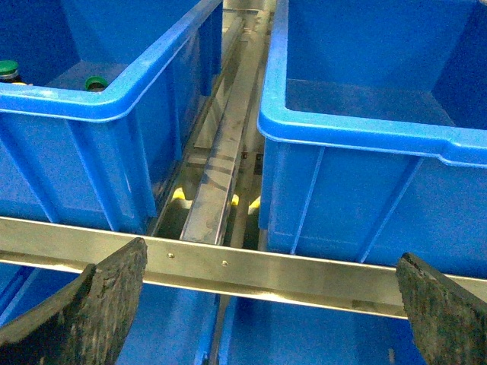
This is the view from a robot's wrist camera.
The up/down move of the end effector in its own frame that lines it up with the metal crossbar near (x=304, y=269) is 0.131 m down.
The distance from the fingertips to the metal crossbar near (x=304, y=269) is 0.184 m.
